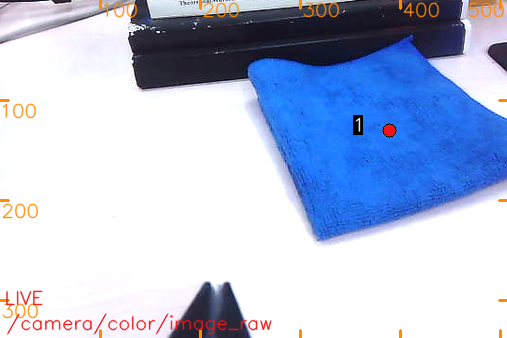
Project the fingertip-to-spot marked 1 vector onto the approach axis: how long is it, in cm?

18.8

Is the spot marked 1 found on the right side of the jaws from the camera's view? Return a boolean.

True

